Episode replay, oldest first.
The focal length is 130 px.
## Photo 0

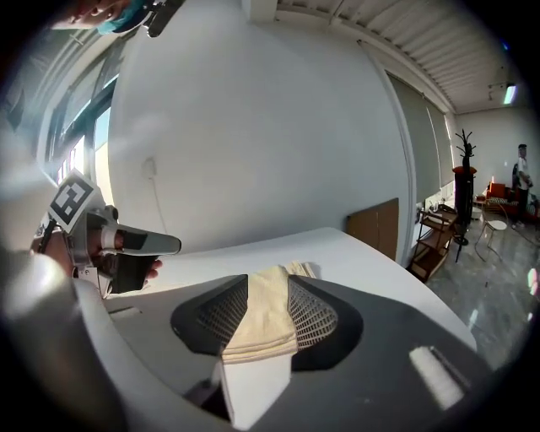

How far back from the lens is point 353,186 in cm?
69 cm
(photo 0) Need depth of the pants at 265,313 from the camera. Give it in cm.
21 cm
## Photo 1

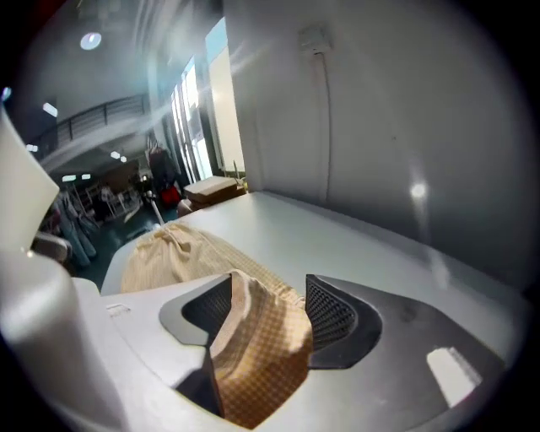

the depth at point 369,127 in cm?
23 cm
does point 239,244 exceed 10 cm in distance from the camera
yes
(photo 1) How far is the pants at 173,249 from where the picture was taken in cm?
23 cm
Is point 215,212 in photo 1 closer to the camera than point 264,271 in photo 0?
no
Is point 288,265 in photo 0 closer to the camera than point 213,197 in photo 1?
yes
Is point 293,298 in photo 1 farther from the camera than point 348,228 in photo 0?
no
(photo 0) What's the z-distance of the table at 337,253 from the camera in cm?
34 cm
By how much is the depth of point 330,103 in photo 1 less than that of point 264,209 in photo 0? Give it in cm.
39 cm
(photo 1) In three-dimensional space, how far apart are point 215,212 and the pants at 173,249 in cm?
20 cm
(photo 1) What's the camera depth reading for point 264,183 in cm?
55 cm
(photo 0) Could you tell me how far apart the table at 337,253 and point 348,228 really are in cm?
47 cm
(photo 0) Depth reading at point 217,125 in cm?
55 cm
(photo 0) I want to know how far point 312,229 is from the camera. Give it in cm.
70 cm
